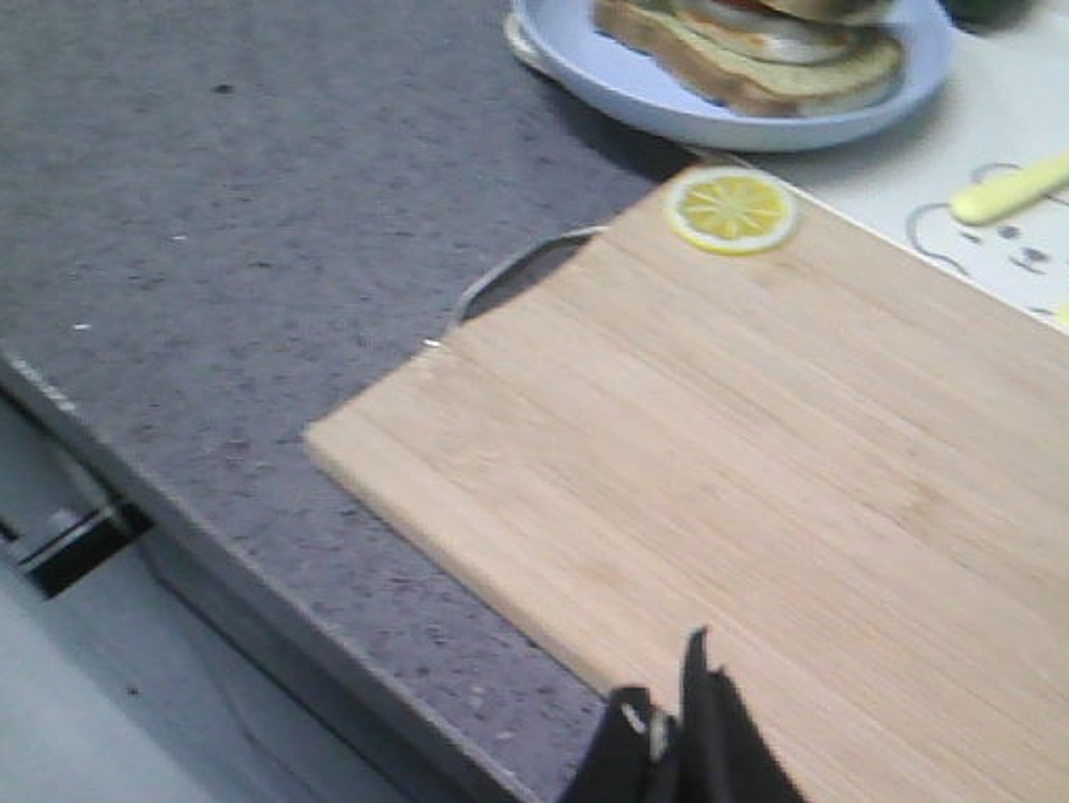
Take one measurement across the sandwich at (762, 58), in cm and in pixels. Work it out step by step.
Physical size ≈ 12.4 cm
Edge pixels: (655, 58), (902, 58)
Size in the image = 902 - 655 = 247 px
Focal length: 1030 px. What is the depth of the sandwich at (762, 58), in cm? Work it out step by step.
Distance from the camera = focal length * physical size / size in the image = 1030 * 12.4 / 247 = 51.7 cm
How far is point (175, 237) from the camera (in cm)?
45.1
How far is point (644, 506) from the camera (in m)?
0.36
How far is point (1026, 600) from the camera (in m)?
0.34
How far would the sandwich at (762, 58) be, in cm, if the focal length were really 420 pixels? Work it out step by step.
Distance from the camera = focal length * physical size / size in the image = 420 * 12.4 / 247 = 21.1 cm
